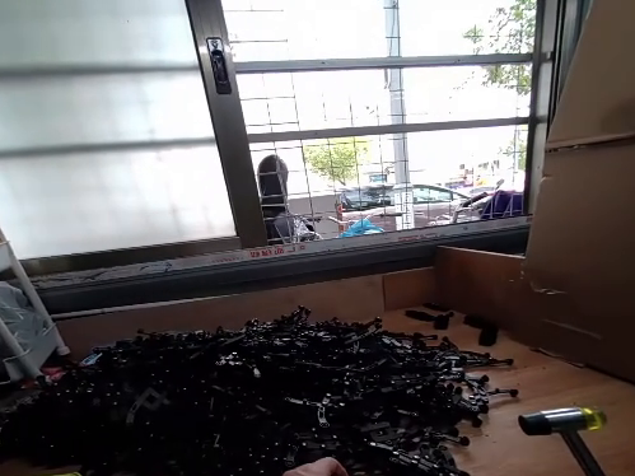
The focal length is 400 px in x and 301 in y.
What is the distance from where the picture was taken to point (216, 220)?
3.012 ft

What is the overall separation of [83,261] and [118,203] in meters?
0.186

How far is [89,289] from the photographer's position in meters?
0.788

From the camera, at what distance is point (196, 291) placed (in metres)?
0.834

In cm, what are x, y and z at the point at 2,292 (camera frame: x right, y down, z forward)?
(-53.4, 12.0, 63.3)

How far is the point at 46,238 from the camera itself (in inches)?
33.51

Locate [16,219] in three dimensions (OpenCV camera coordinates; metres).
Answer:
(-0.639, -0.049, 0.838)

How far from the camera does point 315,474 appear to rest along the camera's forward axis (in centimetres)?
30.5

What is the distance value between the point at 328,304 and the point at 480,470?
2.090ft

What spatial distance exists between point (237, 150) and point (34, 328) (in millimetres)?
615

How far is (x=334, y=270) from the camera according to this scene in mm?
962

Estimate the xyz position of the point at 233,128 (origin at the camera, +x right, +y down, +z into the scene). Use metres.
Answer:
(-0.173, -0.278, 0.879)

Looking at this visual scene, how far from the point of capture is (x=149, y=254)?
2.771 feet

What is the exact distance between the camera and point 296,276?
3.028 ft

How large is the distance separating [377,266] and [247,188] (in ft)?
1.279

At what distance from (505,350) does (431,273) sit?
365 millimetres

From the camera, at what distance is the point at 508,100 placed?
23.911 feet

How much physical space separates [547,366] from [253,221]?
666 mm
